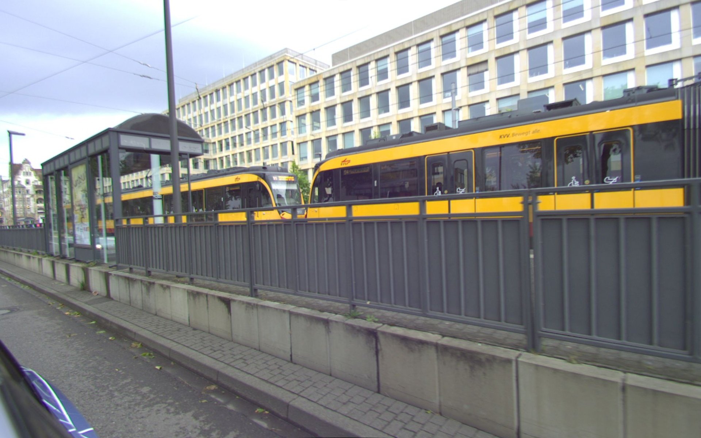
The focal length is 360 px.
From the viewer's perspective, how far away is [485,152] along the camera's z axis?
33.0 feet

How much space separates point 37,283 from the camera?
8.81 metres

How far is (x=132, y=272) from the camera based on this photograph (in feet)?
20.2

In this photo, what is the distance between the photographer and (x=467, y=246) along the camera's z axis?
2.39m

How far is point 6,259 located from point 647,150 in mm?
20615

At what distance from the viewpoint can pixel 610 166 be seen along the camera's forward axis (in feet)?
27.1

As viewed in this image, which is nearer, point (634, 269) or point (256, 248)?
point (634, 269)

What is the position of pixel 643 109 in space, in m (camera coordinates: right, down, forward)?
(6.45, -2.27, 7.87)

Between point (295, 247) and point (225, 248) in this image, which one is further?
point (225, 248)

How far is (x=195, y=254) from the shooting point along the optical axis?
4.70m

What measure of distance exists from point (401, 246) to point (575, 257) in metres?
1.12

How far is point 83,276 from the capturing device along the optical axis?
7626mm

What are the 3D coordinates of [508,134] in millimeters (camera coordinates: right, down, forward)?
(4322, -2161, 9663)

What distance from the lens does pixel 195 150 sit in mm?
7887

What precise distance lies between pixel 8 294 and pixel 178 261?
6062 mm

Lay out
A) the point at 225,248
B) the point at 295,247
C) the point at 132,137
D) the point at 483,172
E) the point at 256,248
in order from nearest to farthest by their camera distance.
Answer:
the point at 295,247 < the point at 256,248 < the point at 225,248 < the point at 132,137 < the point at 483,172

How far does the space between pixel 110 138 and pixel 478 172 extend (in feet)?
28.8

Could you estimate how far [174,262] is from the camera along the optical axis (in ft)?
16.7

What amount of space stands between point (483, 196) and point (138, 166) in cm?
932

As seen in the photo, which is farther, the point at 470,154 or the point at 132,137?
the point at 470,154

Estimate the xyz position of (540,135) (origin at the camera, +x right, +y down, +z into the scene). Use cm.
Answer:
(490, -201, 913)

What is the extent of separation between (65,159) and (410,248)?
9378 mm

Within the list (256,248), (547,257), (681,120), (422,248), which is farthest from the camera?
(681,120)
